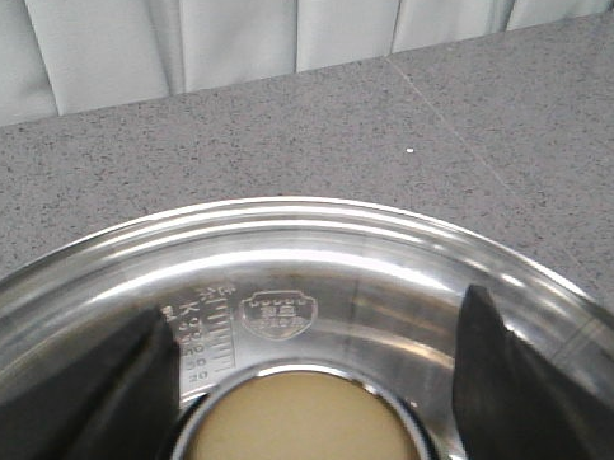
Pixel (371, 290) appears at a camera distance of 21.1 cm.
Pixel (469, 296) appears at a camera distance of 11.6 cm.
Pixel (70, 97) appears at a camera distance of 45.9 cm.
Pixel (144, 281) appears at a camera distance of 20.4 cm.
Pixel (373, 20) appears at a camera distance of 52.2 cm.
